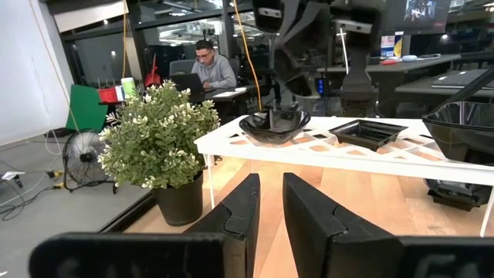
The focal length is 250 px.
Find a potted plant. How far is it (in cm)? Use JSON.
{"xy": [150, 157], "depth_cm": 31.1}
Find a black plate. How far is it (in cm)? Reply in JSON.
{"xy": [273, 126], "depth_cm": 30.2}
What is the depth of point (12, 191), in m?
2.715
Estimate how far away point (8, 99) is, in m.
3.460
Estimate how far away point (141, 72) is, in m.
4.050
